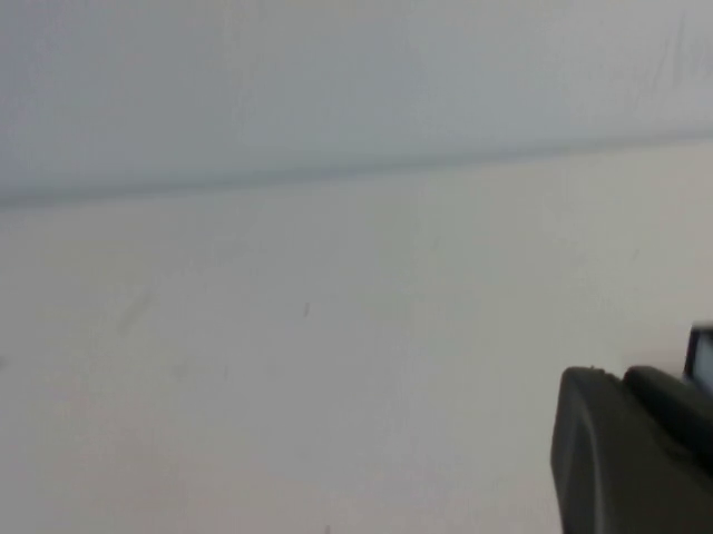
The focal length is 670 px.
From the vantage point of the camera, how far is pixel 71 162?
63.1cm

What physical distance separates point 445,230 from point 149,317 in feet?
0.75

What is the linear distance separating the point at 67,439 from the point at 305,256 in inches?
8.62

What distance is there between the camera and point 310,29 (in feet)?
1.92

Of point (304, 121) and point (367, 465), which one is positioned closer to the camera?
point (367, 465)

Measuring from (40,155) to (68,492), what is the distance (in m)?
0.40

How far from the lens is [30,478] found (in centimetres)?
33.4

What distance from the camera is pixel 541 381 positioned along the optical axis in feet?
1.18

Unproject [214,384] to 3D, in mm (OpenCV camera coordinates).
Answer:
(-81, 64, 394)

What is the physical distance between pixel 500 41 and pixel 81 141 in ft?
1.28

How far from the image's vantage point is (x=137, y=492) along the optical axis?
314 mm

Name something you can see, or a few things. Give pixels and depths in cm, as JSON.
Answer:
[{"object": "pale wall", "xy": [334, 77], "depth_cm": 60.6}]

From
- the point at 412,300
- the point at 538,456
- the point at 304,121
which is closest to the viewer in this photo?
the point at 538,456

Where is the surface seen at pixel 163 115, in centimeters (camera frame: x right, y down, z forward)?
(-17.1, -14.6, 61.3)

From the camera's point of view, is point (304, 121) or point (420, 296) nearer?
point (420, 296)

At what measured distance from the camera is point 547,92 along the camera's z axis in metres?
0.62

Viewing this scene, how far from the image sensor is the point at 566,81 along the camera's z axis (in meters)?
0.62

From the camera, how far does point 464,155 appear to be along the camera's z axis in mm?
648
